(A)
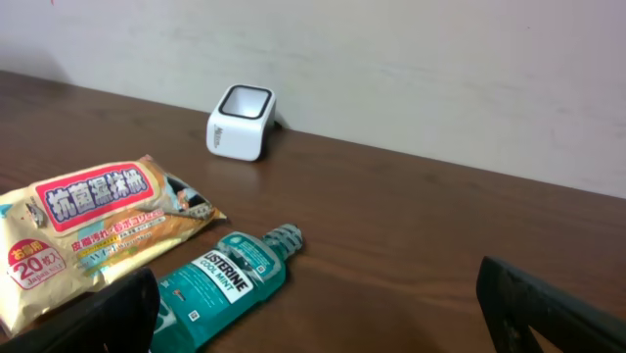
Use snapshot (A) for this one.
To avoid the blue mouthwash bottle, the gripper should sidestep right.
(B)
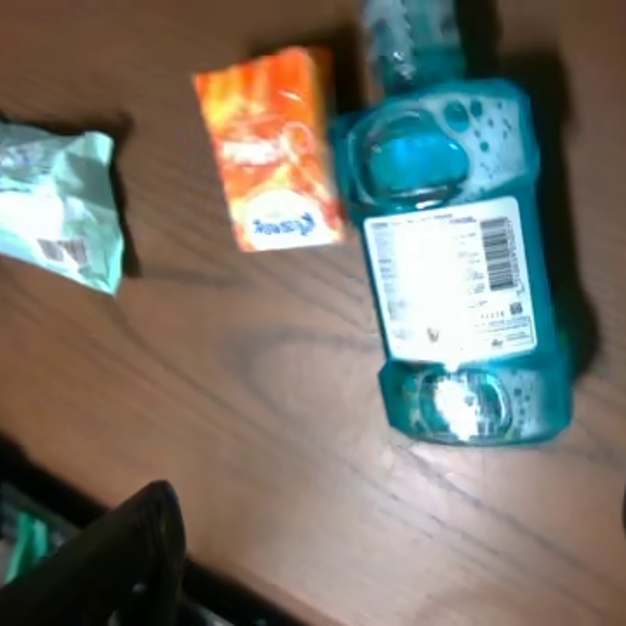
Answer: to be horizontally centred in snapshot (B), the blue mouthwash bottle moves left.
